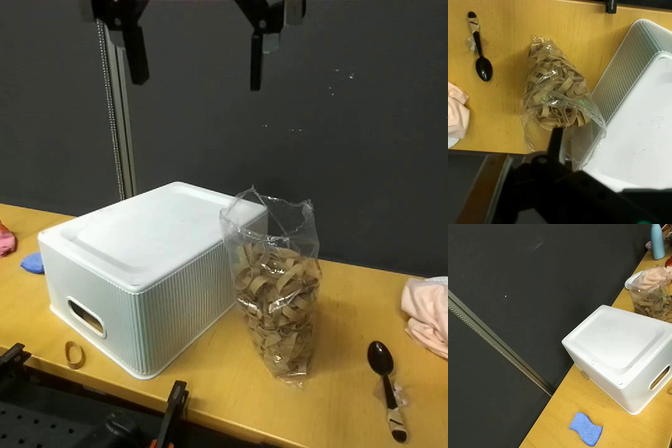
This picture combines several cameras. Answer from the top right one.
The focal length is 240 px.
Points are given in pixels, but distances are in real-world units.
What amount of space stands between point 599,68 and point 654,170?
0.273 m

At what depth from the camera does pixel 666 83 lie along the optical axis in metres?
0.411

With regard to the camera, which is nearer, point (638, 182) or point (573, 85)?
point (573, 85)

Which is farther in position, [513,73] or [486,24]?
[513,73]

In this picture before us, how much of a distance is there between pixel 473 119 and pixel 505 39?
0.257 metres

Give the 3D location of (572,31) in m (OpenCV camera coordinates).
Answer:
(0.027, -0.175, 0.527)

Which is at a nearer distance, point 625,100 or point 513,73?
point 625,100

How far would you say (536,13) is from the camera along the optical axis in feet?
1.686

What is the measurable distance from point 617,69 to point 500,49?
0.873 ft

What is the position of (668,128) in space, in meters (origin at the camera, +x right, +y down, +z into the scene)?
(0.221, 0.034, 0.475)

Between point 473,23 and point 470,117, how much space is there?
0.866 feet

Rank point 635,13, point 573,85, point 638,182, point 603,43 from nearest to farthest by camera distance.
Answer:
point 573,85, point 635,13, point 603,43, point 638,182

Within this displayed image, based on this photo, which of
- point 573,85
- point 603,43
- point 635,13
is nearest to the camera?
point 573,85

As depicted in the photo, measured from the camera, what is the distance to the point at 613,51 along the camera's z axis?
546mm

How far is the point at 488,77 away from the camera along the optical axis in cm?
59.6

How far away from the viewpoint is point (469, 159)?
31.00 inches

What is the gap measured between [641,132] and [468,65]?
16.66 inches

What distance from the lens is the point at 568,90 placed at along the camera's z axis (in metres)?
0.425

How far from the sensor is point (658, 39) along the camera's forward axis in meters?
0.424

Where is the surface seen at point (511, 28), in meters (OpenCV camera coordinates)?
(-0.102, -0.180, 0.536)

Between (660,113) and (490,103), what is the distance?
1.401 ft

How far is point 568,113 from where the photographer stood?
458 millimetres

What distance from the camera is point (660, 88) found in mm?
416
